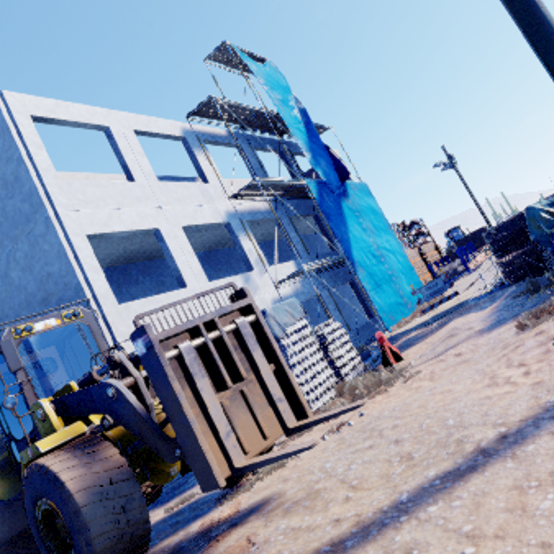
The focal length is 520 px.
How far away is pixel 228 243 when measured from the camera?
26.5 meters

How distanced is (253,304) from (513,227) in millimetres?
10758

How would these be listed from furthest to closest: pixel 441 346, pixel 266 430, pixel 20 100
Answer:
pixel 20 100 > pixel 441 346 > pixel 266 430

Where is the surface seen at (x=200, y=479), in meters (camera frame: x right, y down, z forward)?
(-0.88, 2.37, 6.52)

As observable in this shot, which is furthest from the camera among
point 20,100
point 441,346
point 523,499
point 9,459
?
point 20,100

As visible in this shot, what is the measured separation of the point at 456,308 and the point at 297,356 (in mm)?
7821

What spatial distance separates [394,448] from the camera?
269 inches

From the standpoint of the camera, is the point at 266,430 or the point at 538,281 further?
the point at 538,281

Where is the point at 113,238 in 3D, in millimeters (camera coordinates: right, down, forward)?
(-5359, -1342, 17856)

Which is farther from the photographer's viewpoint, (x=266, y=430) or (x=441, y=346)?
(x=441, y=346)

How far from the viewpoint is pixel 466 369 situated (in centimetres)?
880

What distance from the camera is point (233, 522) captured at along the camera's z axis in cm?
738

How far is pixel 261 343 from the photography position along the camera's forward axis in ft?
25.7

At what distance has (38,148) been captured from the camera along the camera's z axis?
1517 centimetres

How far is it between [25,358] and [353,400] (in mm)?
6934

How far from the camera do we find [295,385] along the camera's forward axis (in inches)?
300

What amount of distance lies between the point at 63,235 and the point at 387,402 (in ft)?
32.2

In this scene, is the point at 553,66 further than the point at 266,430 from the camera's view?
No

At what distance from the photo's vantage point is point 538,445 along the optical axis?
14.3 ft

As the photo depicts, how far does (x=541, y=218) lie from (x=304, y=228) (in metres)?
22.2

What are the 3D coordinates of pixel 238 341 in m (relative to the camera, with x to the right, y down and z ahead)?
(-0.51, 0.88, 7.51)

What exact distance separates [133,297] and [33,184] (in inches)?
278

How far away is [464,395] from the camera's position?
7.17 m
